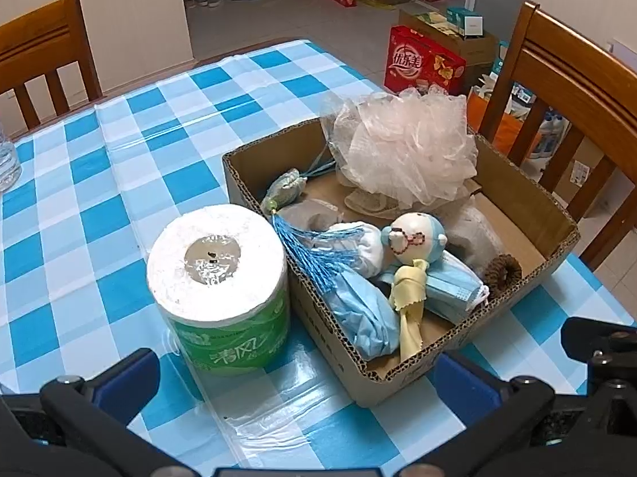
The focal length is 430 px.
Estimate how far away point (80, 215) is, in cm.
44.7
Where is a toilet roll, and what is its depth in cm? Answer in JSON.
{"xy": [218, 261], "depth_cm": 28.1}
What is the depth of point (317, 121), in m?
0.41
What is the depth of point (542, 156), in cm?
152.1
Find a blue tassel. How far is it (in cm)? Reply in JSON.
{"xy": [319, 264], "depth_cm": 33.6}
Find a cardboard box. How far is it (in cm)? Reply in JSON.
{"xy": [534, 228], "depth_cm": 38.1}
